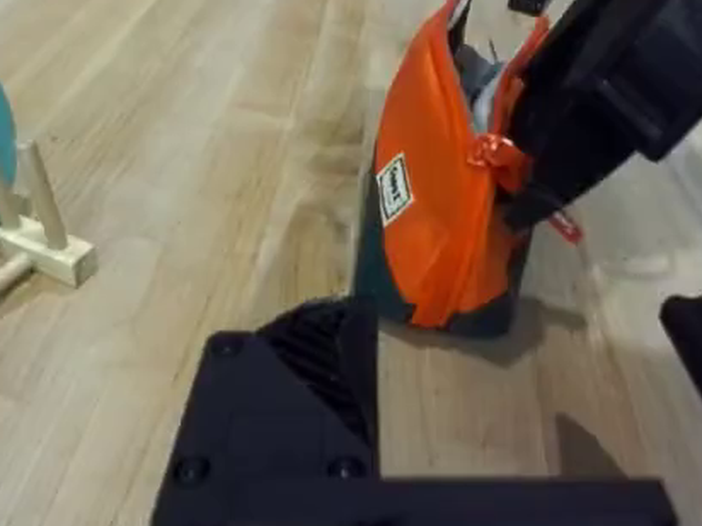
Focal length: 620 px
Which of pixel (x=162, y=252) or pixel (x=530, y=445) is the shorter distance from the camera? pixel (x=530, y=445)
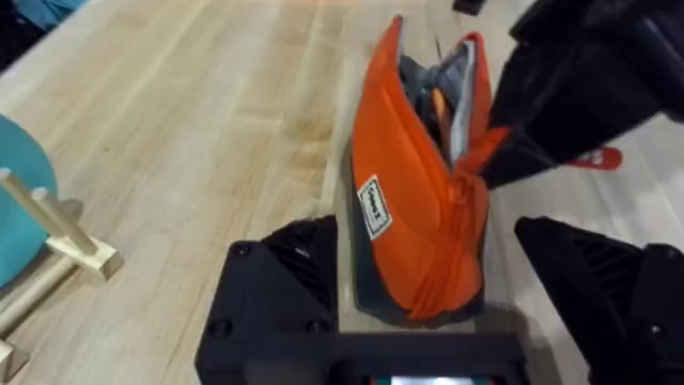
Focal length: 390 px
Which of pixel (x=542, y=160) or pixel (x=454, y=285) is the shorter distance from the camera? pixel (x=542, y=160)
